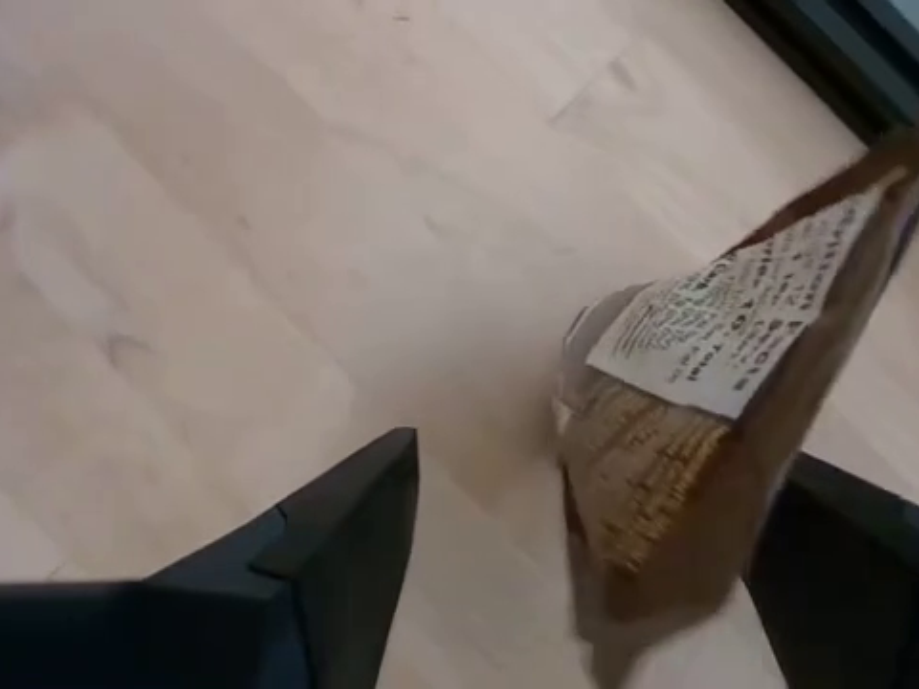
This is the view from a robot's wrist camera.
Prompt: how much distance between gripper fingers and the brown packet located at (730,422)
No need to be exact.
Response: The fingertips are 0.04 m from the brown packet located at (730,422).

